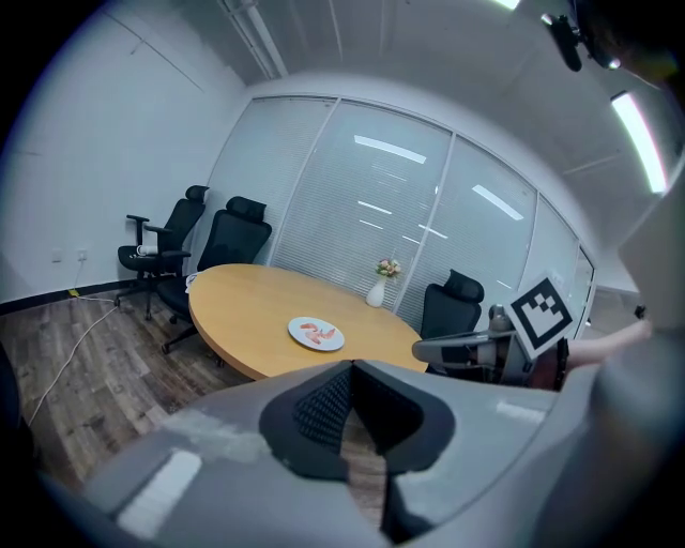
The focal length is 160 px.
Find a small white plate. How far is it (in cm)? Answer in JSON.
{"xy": [315, 334], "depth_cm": 39.4}
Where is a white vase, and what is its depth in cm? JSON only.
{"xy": [375, 300], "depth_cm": 92.8}
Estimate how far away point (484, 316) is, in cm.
107.4
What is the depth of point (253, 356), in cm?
24.4
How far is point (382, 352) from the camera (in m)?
0.430
